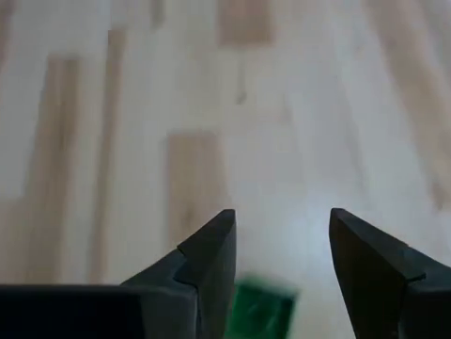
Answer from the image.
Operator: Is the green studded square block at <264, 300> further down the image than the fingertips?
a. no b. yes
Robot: b.
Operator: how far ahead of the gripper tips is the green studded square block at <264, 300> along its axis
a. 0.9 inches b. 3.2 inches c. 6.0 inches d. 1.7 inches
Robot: a.
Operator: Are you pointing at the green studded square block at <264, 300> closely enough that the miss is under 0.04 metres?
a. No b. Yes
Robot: a.
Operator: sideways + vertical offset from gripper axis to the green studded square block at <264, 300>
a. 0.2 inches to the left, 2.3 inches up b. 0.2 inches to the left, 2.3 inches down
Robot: b.
